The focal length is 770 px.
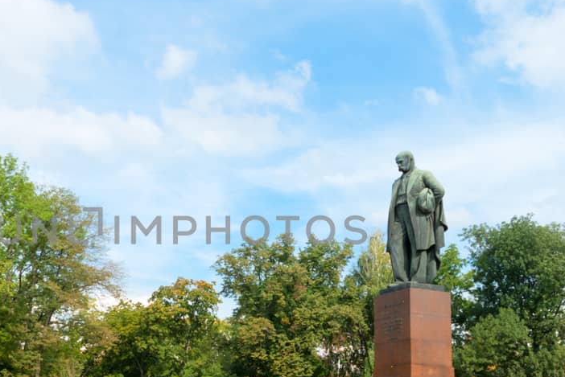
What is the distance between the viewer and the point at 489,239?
48099 mm

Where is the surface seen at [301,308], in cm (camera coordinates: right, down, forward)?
(97, 672, 4310)

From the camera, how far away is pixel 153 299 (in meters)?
45.7

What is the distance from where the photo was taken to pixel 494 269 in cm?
4772

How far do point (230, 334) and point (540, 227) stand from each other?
62.0ft

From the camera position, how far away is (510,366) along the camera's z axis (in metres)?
43.1

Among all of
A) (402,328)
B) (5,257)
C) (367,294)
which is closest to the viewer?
(402,328)

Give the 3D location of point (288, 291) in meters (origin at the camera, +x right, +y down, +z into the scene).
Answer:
(0.27, 6.04, 45.02)

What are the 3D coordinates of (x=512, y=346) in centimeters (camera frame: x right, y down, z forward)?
(1226, 862, 4335)

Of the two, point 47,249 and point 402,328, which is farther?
point 47,249

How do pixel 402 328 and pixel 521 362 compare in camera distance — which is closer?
pixel 402 328

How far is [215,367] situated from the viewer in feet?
145

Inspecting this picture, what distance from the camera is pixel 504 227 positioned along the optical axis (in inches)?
1882

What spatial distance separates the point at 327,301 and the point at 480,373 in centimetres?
937

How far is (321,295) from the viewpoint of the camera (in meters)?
44.9

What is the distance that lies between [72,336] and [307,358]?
13.2 meters

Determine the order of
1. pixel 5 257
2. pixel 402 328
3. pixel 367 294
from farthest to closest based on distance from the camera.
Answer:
pixel 367 294
pixel 5 257
pixel 402 328

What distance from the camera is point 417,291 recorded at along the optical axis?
23020 mm

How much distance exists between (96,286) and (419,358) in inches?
981

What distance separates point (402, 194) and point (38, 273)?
24366mm

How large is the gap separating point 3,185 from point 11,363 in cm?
1006

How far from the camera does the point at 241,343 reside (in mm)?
42363

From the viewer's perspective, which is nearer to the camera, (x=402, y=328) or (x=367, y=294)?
(x=402, y=328)
